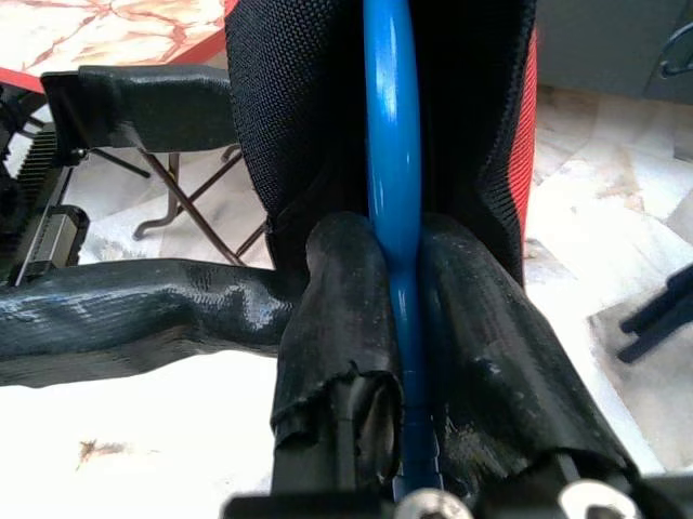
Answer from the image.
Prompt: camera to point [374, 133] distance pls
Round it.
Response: Somewhere near 0.07 m.

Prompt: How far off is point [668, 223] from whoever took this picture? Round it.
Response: That's 1.16 m.

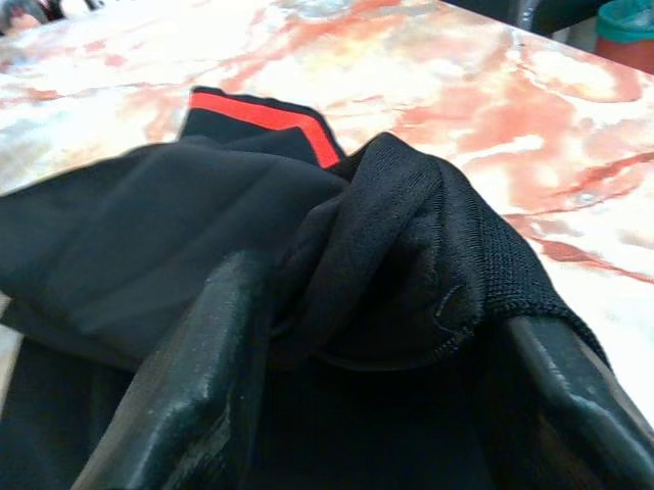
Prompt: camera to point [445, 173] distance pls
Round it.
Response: Somewhere near 0.09 m.

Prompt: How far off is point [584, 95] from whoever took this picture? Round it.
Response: That's 0.27 m.

